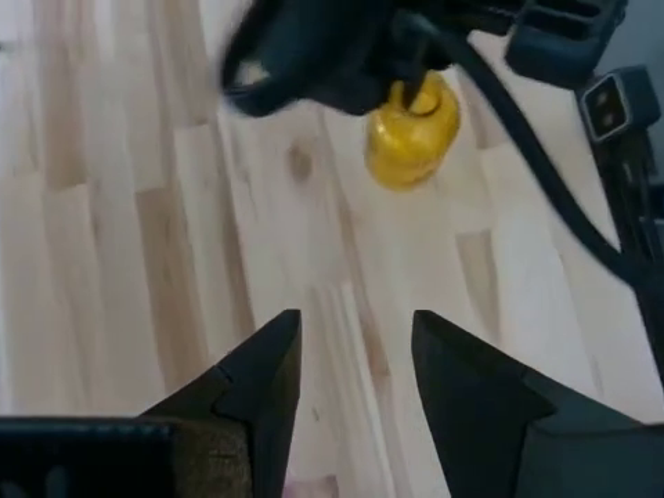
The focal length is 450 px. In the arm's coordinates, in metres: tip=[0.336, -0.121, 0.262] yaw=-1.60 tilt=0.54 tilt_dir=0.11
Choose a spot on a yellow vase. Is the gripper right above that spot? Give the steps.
Yellow vase: at (412, 132)
Going straight down, the gripper lands at: (362, 334)
Gap right in the picture: about 0.032 m
Gap up in the picture: about 0.122 m
Picture right, in the arm's axes = (cos(yaw), sin(yaw)) = (cos(-1.60), sin(-1.60)) = (-0.029, -1.000)
Picture up, in the arm's axes = (-sin(yaw), cos(yaw)) = (1.000, -0.029)
Move = gap right * picture right + gap up * picture up = 0.032 * (-0.029, -1.000) + 0.122 * (1.000, -0.029) = (0.121, -0.036) m
Target = tip + move = (0.336, -0.121) + (0.121, -0.036) = (0.457, -0.157) m
Length of the move = sqrt(0.121^2 + (-0.036)^2) = 0.126 m
Lined up (within 0.02 m)? 0.126 >= 0.02, so no
